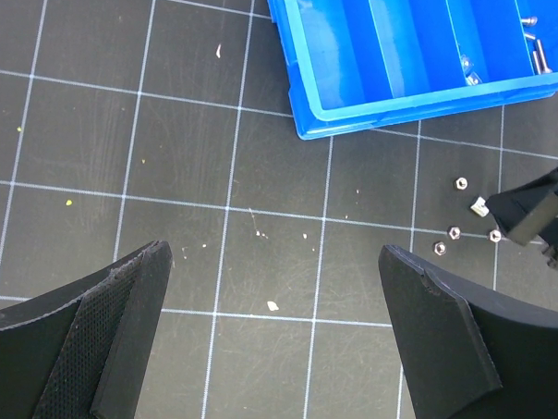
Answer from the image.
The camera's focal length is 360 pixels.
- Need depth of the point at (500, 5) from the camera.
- 0.398 meters
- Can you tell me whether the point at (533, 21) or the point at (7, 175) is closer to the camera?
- the point at (7, 175)
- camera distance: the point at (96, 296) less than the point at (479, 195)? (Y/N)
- Y
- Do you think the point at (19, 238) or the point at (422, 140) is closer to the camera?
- the point at (19, 238)
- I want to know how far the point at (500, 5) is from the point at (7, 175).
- 0.548 meters
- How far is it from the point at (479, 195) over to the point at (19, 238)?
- 0.494 meters
